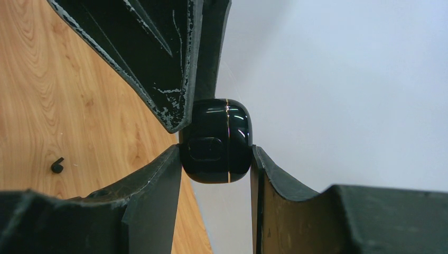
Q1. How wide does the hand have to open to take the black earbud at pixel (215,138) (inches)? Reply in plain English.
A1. Something like 1.7 inches.

